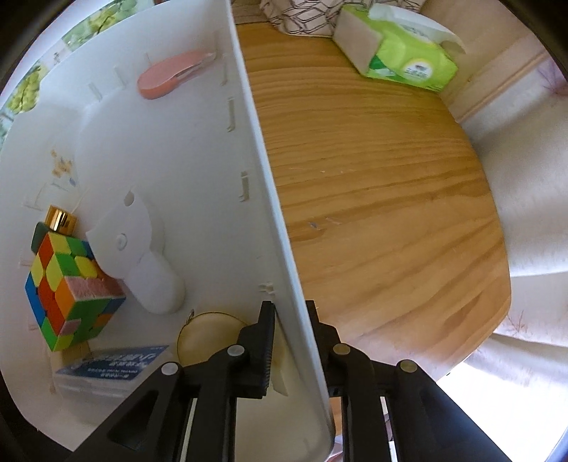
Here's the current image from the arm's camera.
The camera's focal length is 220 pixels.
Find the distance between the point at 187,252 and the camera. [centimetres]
Estimated at 15.7 centimetres.

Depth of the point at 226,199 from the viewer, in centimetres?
16.0 centimetres from the camera.

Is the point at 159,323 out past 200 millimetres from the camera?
No.

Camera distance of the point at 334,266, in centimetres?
Estimated at 20.9 centimetres.

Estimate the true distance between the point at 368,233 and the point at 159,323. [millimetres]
Roughly 214 millimetres in a straight line.

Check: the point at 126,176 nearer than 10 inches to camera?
Yes.

